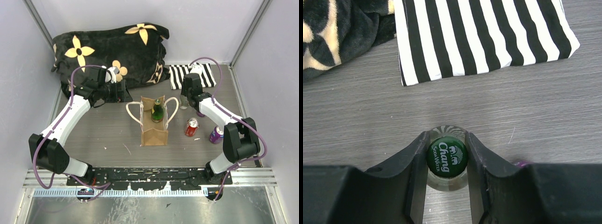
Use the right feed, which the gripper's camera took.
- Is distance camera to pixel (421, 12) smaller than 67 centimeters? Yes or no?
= Yes
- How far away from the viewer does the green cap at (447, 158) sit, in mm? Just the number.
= 115
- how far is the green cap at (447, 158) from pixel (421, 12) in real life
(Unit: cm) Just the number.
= 27.8
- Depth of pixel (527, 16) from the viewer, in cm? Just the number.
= 30.5
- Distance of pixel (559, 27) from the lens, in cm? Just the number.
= 29.2
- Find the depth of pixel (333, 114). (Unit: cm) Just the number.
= 29.4
